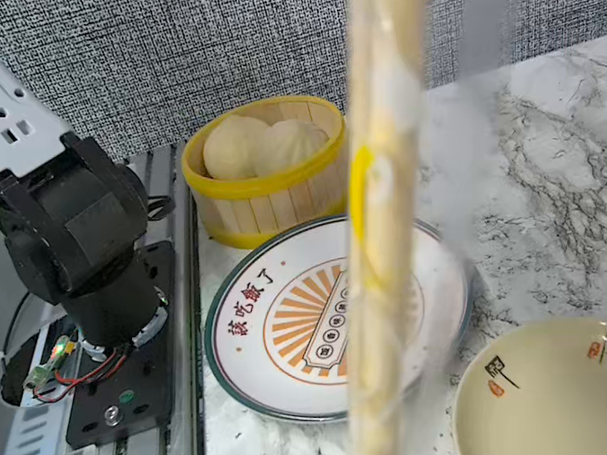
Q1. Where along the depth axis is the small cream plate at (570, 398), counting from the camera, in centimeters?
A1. 33.0 cm

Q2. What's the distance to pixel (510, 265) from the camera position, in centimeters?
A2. 43.6 cm

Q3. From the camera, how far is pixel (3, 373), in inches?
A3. 19.3 in

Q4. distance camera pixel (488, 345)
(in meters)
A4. 0.382 m

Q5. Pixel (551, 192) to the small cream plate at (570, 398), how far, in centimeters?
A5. 22.1 cm

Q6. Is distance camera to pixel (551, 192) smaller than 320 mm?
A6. nope

